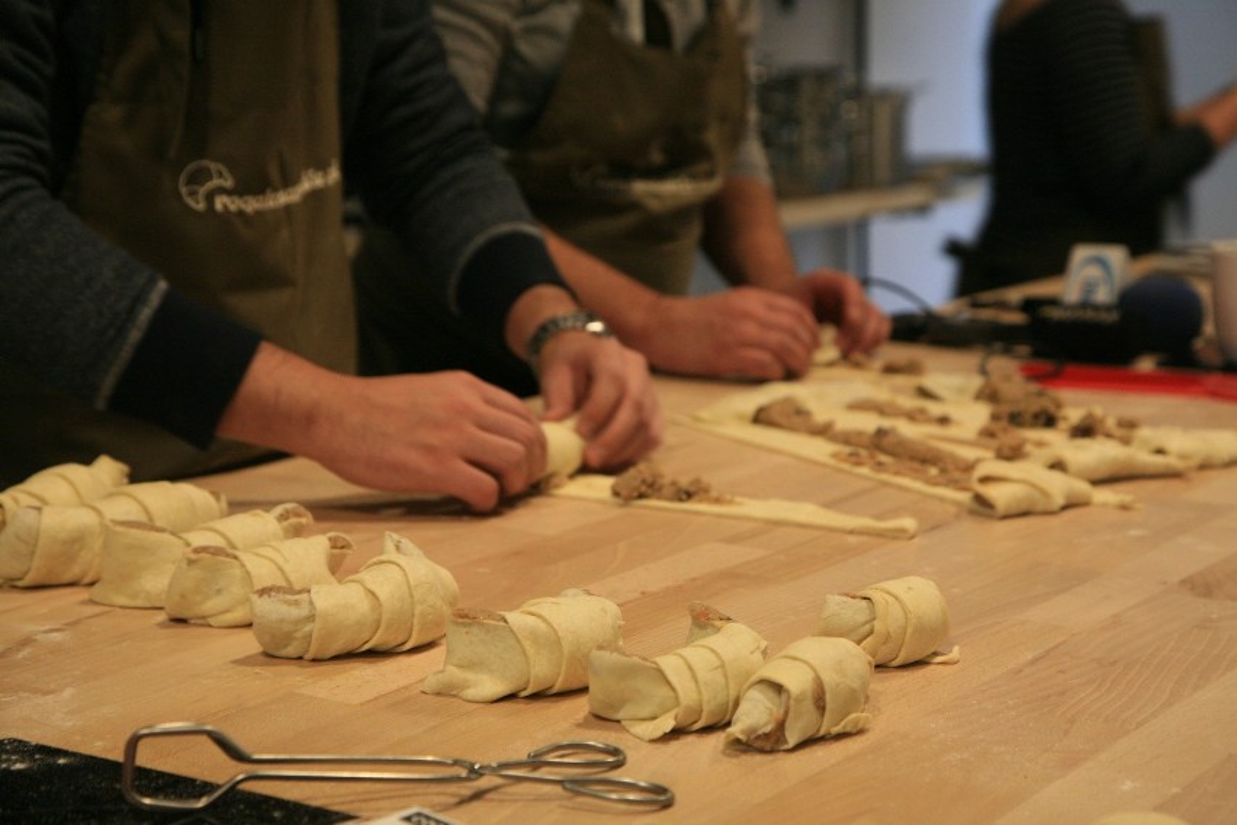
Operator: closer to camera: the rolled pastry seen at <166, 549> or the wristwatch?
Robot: The rolled pastry
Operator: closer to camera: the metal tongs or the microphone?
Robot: The metal tongs
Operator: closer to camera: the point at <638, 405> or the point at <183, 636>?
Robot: The point at <183, 636>
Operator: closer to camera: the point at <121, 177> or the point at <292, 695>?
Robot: The point at <292, 695>
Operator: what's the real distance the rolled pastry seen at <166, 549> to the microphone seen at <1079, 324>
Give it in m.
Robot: About 0.90 meters
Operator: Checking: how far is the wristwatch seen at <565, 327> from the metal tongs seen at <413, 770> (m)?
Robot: About 0.61 meters
